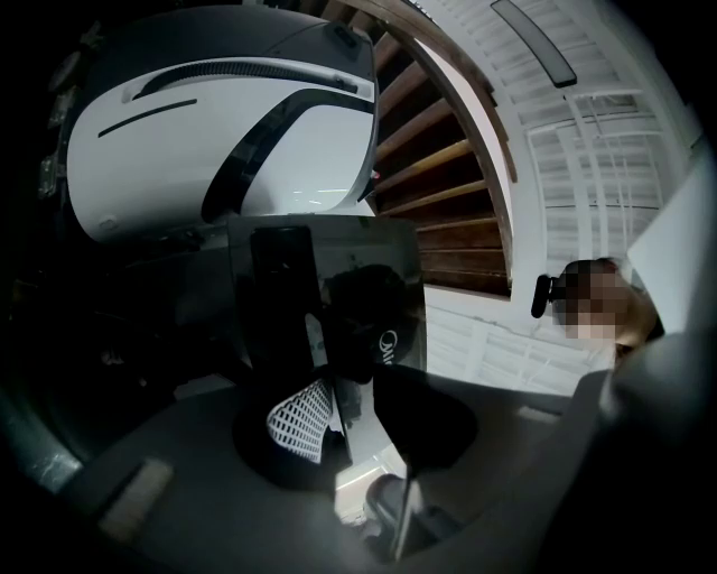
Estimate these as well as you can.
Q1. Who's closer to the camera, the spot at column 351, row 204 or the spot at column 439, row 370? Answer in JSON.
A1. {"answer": "spot at column 351, row 204"}

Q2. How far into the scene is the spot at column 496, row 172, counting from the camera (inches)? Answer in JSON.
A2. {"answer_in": 32}

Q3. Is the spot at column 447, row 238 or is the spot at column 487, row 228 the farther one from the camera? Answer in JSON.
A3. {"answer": "spot at column 447, row 238"}

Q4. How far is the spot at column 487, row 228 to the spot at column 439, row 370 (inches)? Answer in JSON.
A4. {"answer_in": 87}

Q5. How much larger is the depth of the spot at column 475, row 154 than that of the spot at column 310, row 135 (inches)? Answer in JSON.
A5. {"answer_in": 16}

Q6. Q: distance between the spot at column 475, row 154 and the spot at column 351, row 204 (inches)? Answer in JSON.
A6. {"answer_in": 35}

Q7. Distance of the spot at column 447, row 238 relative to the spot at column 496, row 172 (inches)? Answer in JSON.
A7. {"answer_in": 29}

